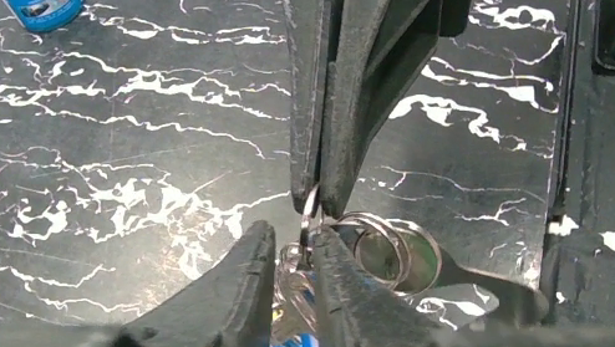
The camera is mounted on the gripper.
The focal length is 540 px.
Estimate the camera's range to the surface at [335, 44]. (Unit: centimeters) roughly 14.1 centimeters
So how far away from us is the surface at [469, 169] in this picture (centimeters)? roughly 35.7 centimeters
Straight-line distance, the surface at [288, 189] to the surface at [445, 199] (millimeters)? roughly 103 millimeters
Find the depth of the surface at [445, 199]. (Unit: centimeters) roughly 34.9 centimeters
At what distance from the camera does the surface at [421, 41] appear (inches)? roughly 7.0 inches
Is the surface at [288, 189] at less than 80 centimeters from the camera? yes
